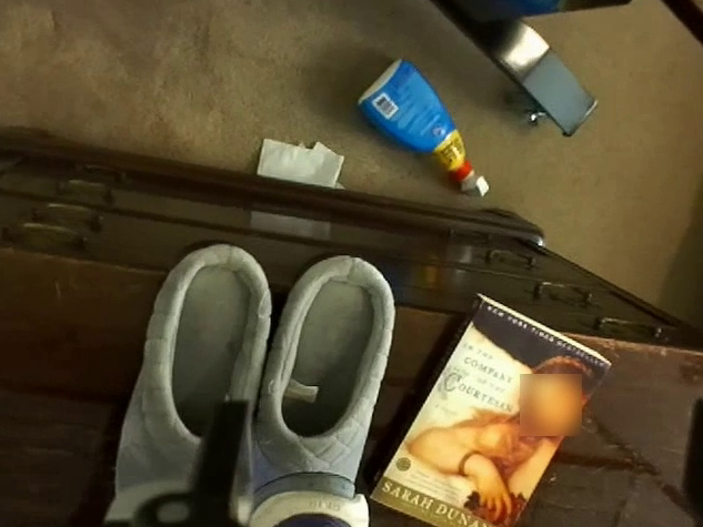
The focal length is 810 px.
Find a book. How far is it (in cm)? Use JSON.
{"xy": [519, 376], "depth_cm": 69.9}
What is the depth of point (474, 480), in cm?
72.7
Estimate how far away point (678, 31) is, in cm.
145.0
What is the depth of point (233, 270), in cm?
62.1
